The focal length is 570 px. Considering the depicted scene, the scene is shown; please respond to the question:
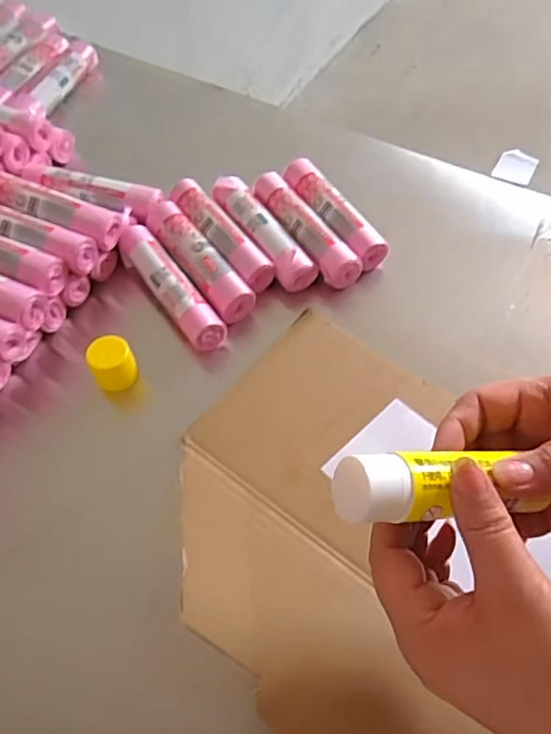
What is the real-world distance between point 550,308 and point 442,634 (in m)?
0.321

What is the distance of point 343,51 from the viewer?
1.658 m

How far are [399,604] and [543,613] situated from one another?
54 mm

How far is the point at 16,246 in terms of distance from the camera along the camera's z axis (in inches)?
16.80

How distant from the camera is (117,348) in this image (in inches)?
16.02

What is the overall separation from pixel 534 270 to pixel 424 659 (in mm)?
363

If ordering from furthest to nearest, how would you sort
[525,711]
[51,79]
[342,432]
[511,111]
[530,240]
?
[511,111]
[51,79]
[530,240]
[342,432]
[525,711]

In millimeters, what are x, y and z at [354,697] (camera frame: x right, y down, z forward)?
(42, 174, 289)

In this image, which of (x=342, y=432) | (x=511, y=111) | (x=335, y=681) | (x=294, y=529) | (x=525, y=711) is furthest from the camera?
(x=511, y=111)

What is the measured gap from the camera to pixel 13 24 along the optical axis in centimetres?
65.4

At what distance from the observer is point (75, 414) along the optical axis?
1.546 ft

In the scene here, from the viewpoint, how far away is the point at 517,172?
133.3 cm

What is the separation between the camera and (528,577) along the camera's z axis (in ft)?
0.674

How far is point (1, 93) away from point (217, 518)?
0.493 metres

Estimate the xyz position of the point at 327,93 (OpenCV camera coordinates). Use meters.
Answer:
(0.135, -0.680, 1.471)

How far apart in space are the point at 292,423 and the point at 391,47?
1.635 meters

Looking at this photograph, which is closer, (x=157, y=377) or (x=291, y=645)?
(x=291, y=645)

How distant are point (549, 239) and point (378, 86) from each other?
3.919ft

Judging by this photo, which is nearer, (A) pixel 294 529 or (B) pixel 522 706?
(B) pixel 522 706

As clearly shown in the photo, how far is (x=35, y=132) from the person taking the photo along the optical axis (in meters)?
0.522

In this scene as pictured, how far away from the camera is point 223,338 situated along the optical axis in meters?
0.436

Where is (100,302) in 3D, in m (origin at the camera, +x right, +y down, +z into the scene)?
(-0.145, -0.053, 0.488)

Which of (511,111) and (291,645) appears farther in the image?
(511,111)
